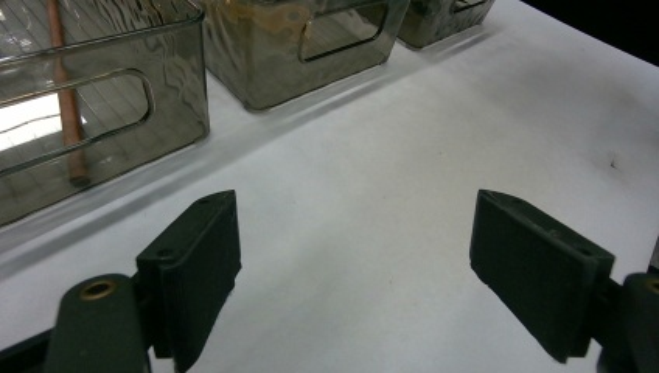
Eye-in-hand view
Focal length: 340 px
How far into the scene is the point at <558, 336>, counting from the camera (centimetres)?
Close to 7.1 cm.

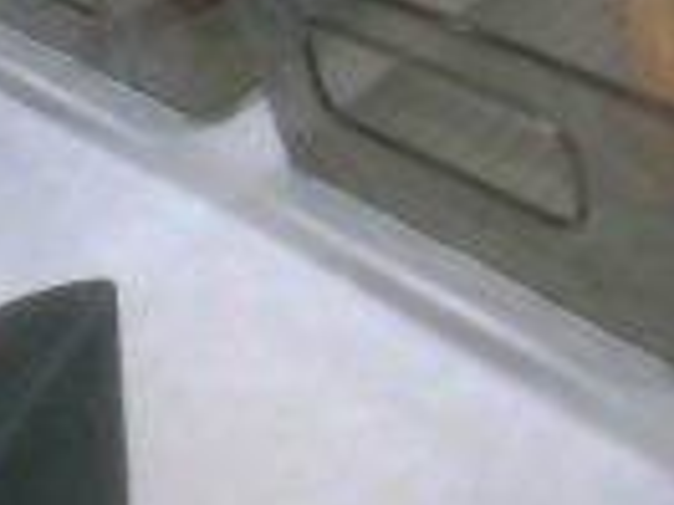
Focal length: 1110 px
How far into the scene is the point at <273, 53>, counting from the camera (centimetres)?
Close to 29.1 cm.

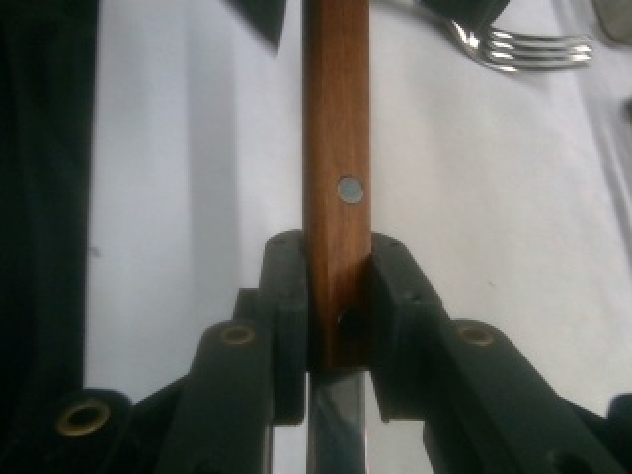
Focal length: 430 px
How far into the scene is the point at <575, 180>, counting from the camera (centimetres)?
Close to 20.0 cm.

